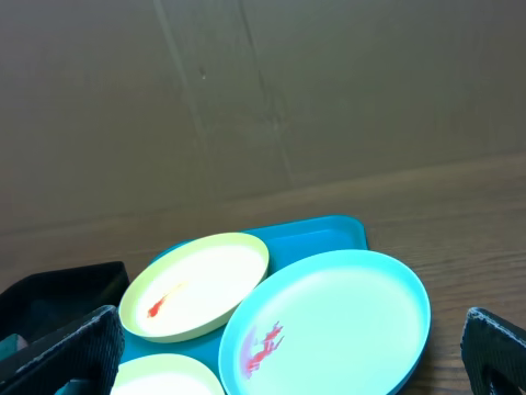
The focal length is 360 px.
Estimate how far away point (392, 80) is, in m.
0.55
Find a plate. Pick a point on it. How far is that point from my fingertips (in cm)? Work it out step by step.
Where the fingertips would meet: at (289, 326), depth ≈ 9.5 cm
Plate: at (327, 333), depth ≈ 32.3 cm
Ahead = object depth − fingertip depth = 32.3 − 9.5 = 22.8 cm
Right of the fingertips ≈ 3.3 cm
Down from the fingertips ≈ 8.9 cm
Straight-line distance = √(ahead² + right² + down²) = √(22.8² + 3.3² + 8.9²) = 24.7 cm
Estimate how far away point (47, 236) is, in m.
0.77
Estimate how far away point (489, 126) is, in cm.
55.0
